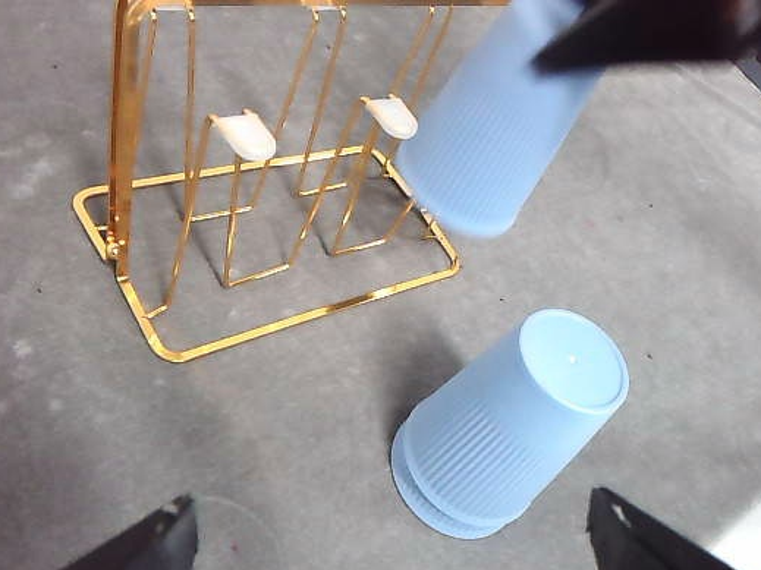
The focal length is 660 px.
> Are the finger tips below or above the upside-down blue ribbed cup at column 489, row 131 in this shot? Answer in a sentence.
In the shot, the finger tips are below the upside-down blue ribbed cup at column 489, row 131.
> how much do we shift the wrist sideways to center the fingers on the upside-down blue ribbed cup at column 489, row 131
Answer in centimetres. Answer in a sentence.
Measured left/right from the fingertips, the upside-down blue ribbed cup at column 489, row 131 sits 3.4 centimetres to the right.
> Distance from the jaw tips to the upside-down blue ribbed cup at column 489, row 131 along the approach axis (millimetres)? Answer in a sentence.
Along the gripper's pointing direction, the upside-down blue ribbed cup at column 489, row 131 lies ahead of the fingertips by 156 millimetres.
